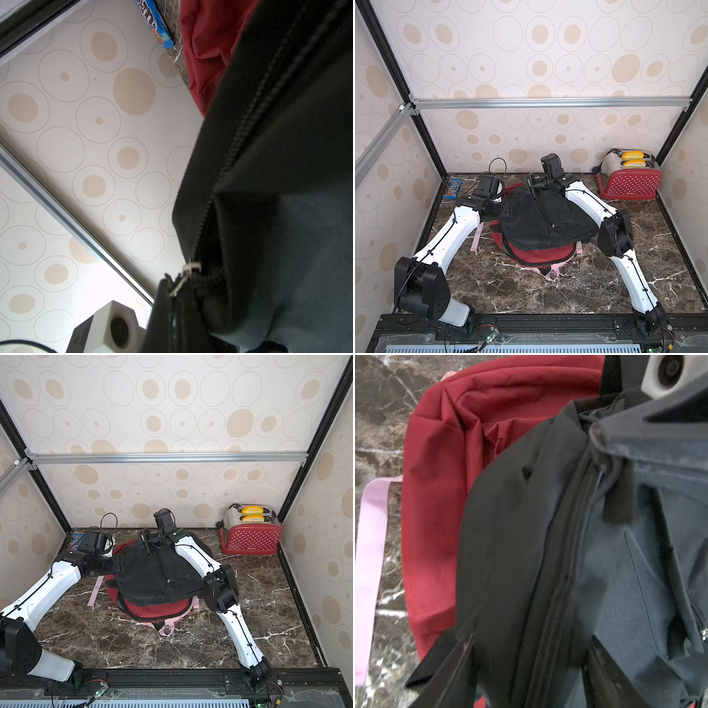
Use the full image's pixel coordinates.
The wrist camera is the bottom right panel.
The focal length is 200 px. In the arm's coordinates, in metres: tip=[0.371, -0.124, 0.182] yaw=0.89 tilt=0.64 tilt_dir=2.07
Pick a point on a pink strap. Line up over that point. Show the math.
Pink strap: at (363, 581)
Where the gripper would land: (493, 587)
Error right in the image ≈ -0.146 m
Error up in the image ≈ 0.012 m
Image right, in the arm's axes = (cos(yaw), sin(yaw)) = (cos(0.89), sin(0.89)) = (0.629, 0.777)
Image up, in the arm's axes = (-sin(yaw), cos(yaw)) = (-0.777, 0.629)
Move = error right × image right + error up × image up = -0.146 × (0.629, 0.777) + 0.012 × (-0.777, 0.629) = (-0.101, -0.106) m
New position = tip + move = (0.371, -0.124) + (-0.101, -0.106) = (0.270, -0.230) m
Length of the move = √((-0.101)² + (-0.106)²) = 0.146 m
Lined up before moving (within 0.02 m)? 0.146 ≥ 0.02, so no
